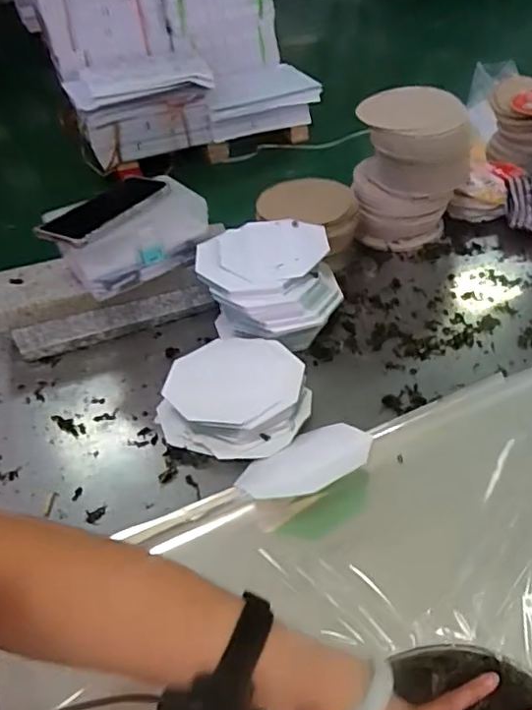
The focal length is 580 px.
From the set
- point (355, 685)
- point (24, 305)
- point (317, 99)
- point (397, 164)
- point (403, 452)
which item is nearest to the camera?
point (355, 685)

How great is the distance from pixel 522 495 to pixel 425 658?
195 mm

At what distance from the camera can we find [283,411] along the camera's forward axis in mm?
649

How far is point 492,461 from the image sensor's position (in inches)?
21.64

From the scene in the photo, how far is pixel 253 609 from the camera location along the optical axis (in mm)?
389

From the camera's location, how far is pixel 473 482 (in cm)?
54.6

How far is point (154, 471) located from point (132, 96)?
2.291 meters

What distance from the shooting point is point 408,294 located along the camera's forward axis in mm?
841

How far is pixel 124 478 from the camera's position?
25.46 inches

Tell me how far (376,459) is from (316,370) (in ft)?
0.629

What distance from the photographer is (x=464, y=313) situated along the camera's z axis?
2.589ft

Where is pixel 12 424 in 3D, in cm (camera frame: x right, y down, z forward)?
(-29.8, 8.5, 73.2)

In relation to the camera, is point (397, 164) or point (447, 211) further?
point (447, 211)

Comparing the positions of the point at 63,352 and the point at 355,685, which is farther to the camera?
the point at 63,352

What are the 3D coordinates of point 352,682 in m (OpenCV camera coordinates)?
(0.053, 0.201, 0.341)

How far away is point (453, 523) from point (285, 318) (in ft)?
1.032

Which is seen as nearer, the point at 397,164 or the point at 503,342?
the point at 503,342

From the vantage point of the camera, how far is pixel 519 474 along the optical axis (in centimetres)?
53.2

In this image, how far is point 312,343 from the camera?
0.783 meters

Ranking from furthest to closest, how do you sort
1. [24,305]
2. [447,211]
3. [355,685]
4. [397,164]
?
1. [447,211]
2. [397,164]
3. [24,305]
4. [355,685]

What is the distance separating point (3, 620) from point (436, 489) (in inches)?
15.19

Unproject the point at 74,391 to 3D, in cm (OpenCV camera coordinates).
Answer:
(-23.6, 4.8, 76.2)

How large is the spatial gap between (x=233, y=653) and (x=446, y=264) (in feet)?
2.241
